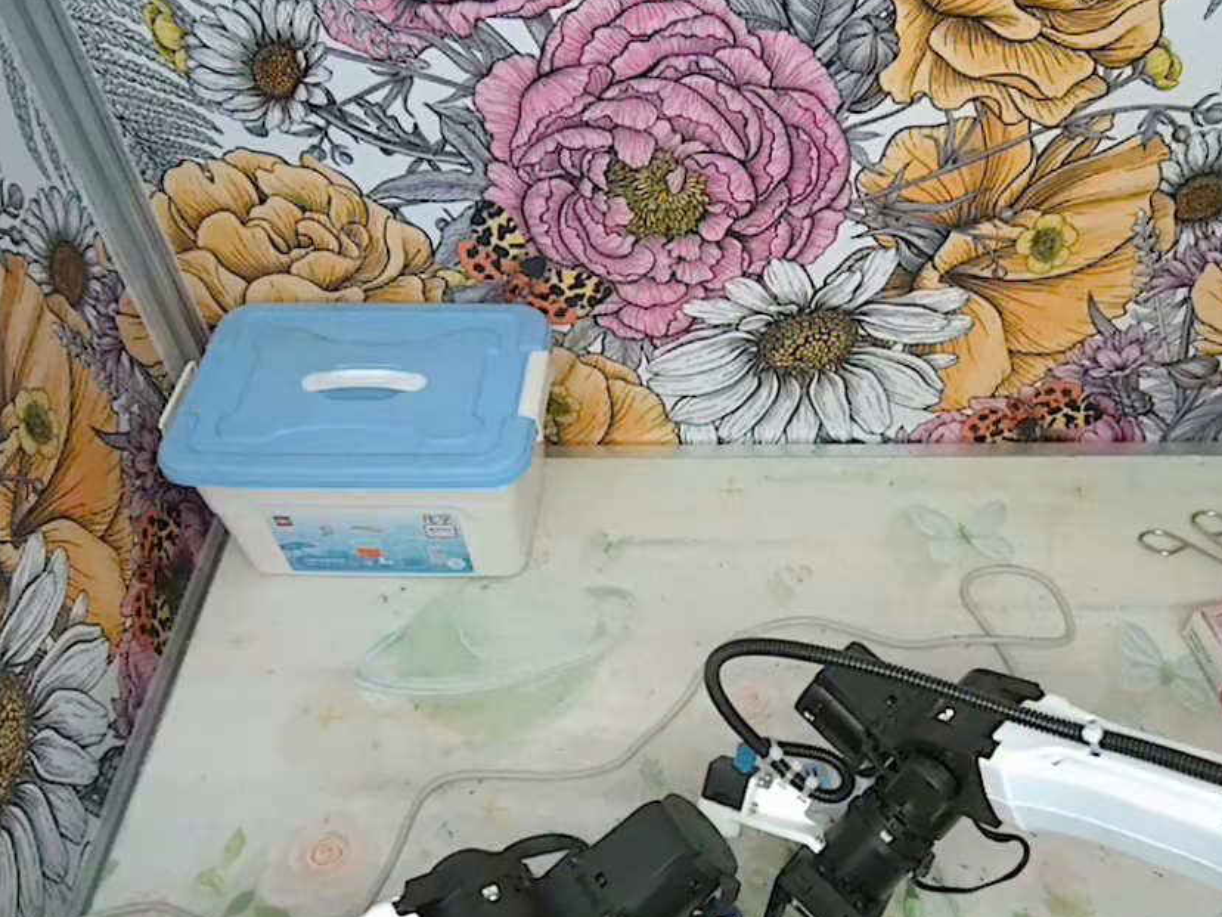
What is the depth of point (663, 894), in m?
0.585
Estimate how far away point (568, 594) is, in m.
1.123
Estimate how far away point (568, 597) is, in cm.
112.4
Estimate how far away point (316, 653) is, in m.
1.071
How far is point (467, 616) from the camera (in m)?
1.100
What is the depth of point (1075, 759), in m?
0.580
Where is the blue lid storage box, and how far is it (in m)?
(316, 477), 0.990 m
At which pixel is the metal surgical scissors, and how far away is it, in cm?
(1215, 529), 117.1 cm
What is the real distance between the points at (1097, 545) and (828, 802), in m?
0.543
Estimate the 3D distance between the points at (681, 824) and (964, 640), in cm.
54.2
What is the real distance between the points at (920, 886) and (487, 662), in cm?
50.2
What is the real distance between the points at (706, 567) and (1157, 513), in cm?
48.5
